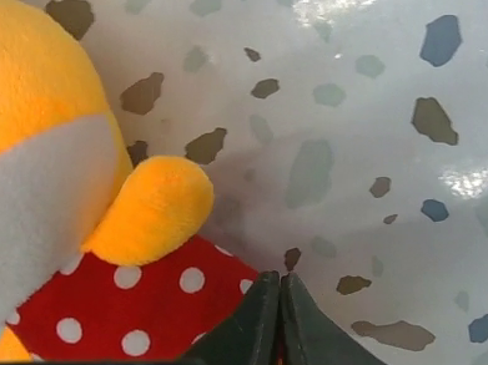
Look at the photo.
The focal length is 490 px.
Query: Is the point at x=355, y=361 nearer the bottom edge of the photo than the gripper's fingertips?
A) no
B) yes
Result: B
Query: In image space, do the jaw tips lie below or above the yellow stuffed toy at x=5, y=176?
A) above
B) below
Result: B
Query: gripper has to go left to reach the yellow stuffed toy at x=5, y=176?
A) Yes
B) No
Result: A
